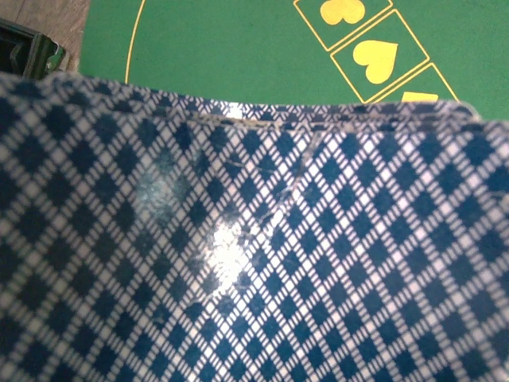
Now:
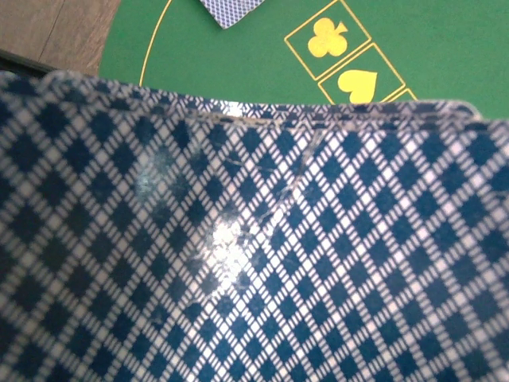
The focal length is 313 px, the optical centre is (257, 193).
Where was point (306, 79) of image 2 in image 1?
[317, 50]
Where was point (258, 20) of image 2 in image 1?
out of view
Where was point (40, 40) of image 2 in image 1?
out of view
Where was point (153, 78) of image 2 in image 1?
[144, 46]
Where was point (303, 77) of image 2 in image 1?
[313, 47]
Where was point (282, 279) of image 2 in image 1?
moved
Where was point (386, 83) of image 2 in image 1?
[407, 56]
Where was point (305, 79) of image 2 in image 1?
[316, 49]
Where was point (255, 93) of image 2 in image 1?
[259, 65]
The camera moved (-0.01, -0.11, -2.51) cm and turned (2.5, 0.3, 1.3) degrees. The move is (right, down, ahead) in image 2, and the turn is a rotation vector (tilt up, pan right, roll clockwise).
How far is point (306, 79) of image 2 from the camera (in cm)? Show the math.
Match in image 1: (317, 50)
Lens distortion: small
With the camera's turn undone = (317, 50) rotated by (-2.5, -0.3, -1.3) degrees = (311, 65)
Shift in y = 65 - 79 = -14 px
Pixels from centre = 65 - 193 = -128 px
Depth = (focal length * move down - pixels from centre * move ahead) / shift = (313 * (-0.11) - (-128) * (-2.51)) / (-14) = (-34.43 - 321.28) / (-14) = -355.71 / (-14) = 25.4 cm
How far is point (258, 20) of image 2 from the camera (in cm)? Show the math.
Match in image 1: out of view, so can't triangulate
Estimated depth ≈ 24.9 cm
